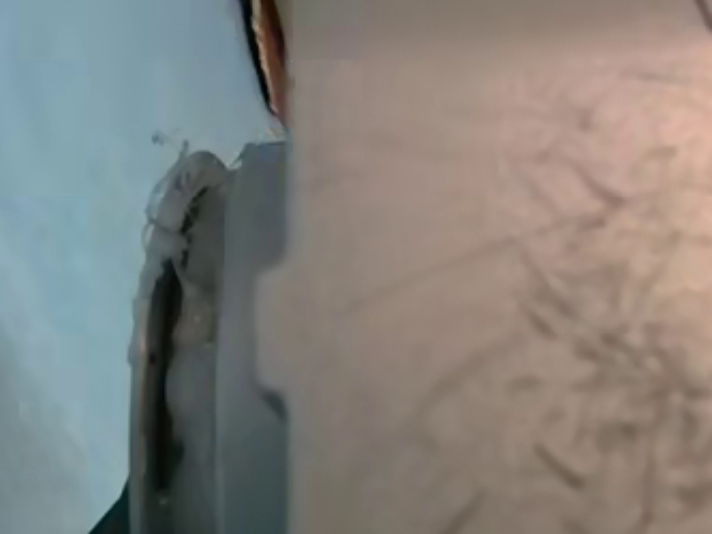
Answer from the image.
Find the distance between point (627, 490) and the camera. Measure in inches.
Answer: 2.1 in
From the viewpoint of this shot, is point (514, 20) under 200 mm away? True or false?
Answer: true
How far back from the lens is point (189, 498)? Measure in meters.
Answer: 0.063 m
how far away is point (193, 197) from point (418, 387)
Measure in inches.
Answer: 1.0 in
